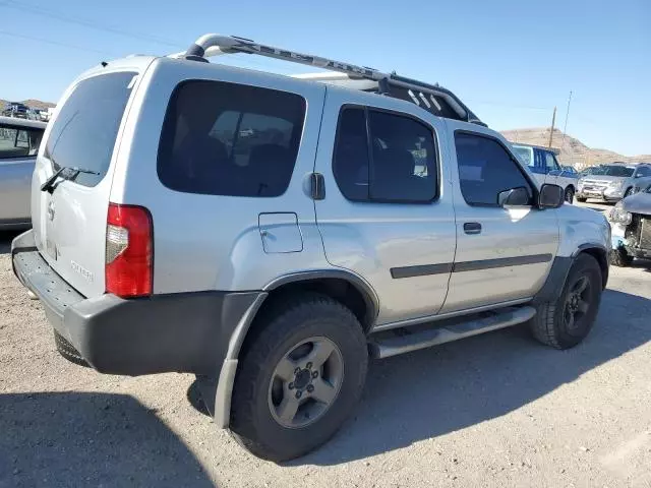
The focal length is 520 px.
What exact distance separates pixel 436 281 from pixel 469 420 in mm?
922

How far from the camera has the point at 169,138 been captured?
232 centimetres

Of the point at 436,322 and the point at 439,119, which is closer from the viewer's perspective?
the point at 439,119

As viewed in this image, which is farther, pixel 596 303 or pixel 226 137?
pixel 596 303

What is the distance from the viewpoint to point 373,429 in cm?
319

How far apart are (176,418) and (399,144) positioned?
2.15 metres

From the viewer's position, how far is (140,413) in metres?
3.15

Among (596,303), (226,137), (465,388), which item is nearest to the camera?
(226,137)

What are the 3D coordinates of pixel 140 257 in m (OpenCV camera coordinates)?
(-0.79, 0.06, 2.24)

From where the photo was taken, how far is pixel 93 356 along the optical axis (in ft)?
7.43

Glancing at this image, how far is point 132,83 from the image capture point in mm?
2434

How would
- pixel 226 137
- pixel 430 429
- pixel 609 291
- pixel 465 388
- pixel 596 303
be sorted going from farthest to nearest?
1. pixel 609 291
2. pixel 596 303
3. pixel 465 388
4. pixel 430 429
5. pixel 226 137

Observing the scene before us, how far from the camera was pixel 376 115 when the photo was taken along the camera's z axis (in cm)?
316

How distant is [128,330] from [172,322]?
187 mm

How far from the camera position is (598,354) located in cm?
469

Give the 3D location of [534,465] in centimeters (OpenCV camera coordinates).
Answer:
(117, 124, 294)

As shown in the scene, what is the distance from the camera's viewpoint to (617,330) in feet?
17.5

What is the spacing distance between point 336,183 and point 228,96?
28.8 inches

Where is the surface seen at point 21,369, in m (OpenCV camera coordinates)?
(-2.06, 0.85, 3.55)

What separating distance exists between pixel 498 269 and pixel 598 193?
19.9 meters

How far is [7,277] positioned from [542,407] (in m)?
5.33

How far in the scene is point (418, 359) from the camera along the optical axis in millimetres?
4301

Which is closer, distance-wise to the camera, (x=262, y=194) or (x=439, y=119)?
(x=262, y=194)
